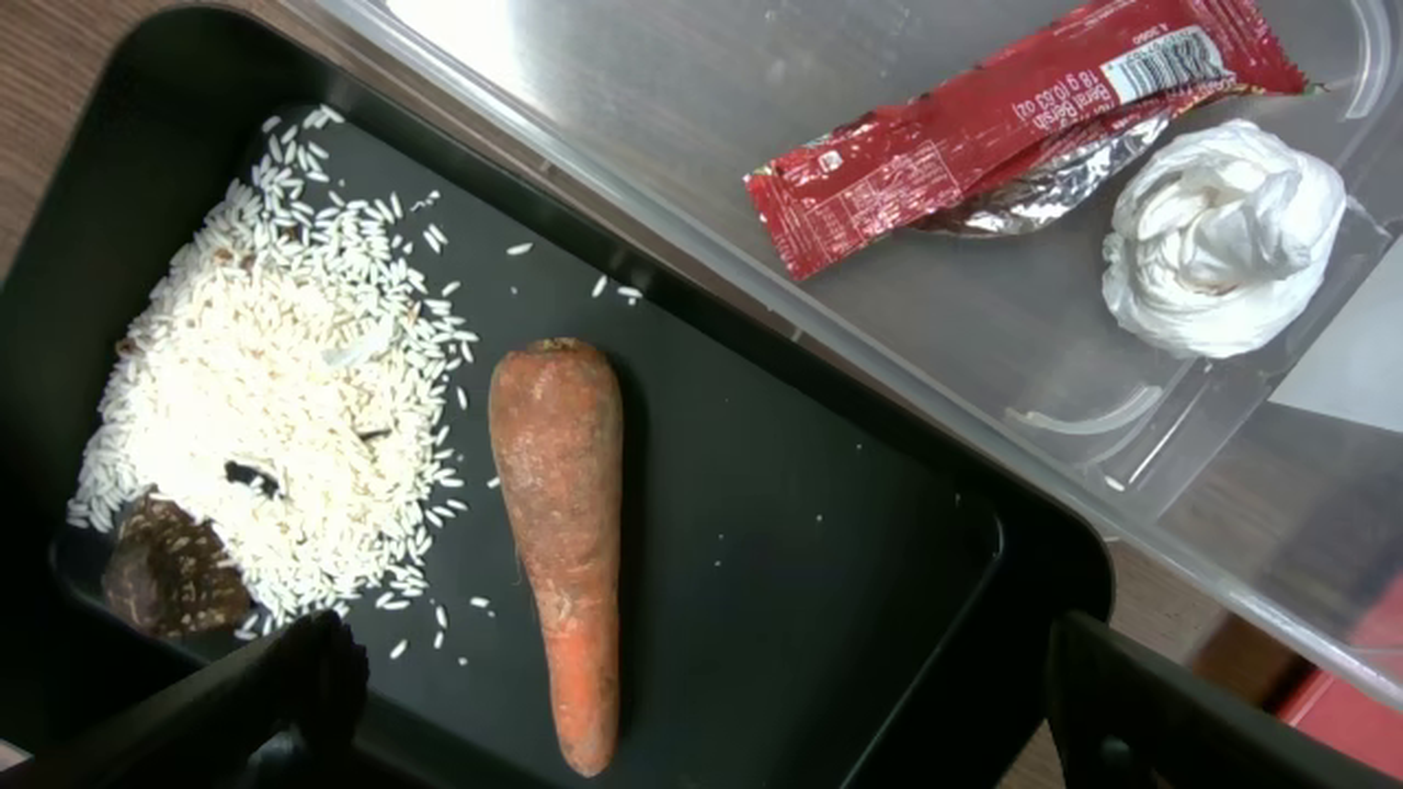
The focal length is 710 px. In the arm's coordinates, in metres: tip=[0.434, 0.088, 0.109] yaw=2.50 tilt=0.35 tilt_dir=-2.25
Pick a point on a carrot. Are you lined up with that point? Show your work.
Carrot: at (553, 406)
Where the gripper would land: (694, 472)
Gap right in the image ≈ -0.035 m
Gap up in the image ≈ 0.024 m
Image right, in the arm's axes = (cos(yaw), sin(yaw)) = (cos(2.50), sin(2.50)) = (-0.801, 0.598)
Image up, in the arm's axes = (-sin(yaw), cos(yaw)) = (-0.598, -0.801)
Move = gap right × image right + gap up × image up = -0.035 × (-0.801, 0.598) + 0.024 × (-0.598, -0.801) = (0.014, -0.040) m
New position = tip + move = (0.434, 0.088) + (0.014, -0.040) = (0.448, 0.048) m
Distance to move = √(0.014² + (-0.040)²) = 0.042 m
Lined up (within 0.02 m)? 0.042 ≥ 0.02, so no
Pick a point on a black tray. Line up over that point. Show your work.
Black tray: at (856, 577)
Where the gripper would land: (694, 472)
Gap right in the image ≈ 0.049 m
Gap up in the image ≈ -0.032 m
Image right, in the arm's axes = (cos(yaw), sin(yaw)) = (cos(2.50), sin(2.50)) = (-0.801, 0.598)
Image up, in the arm's axes = (-sin(yaw), cos(yaw)) = (-0.598, -0.801)
Move = gap right × image right + gap up × image up = 0.049 × (-0.801, 0.598) + (-0.032) × (-0.598, -0.801) = (-0.020, 0.055) m
New position = tip + move = (0.434, 0.088) + (-0.020, 0.055) = (0.414, 0.143) m
Distance to move = √((-0.020)² + 0.055²) = 0.059 m
Already lined up (within 0.02 m)? 0.059 ≥ 0.02, so no
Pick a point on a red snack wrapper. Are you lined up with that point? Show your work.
Red snack wrapper: at (1136, 58)
Where the gripper would land: (694, 472)
Gap right in the image ≈ 0.106 m
Gap up in the image ≈ 0.109 m
Image right, in the arm's axes = (cos(yaw), sin(yaw)) = (cos(2.50), sin(2.50)) = (-0.801, 0.598)
Image up, in the arm's axes = (-sin(yaw), cos(yaw)) = (-0.598, -0.801)
Move = gap right × image right + gap up × image up = 0.106 × (-0.801, 0.598) + 0.109 × (-0.598, -0.801) = (-0.150, -0.024) m
New position = tip + move = (0.434, 0.088) + (-0.150, -0.024) = (0.284, 0.064) m
Distance to move = √((-0.150)² + (-0.024)²) = 0.152 m
Lined up (within 0.02 m)? 0.152 ≥ 0.02, so no
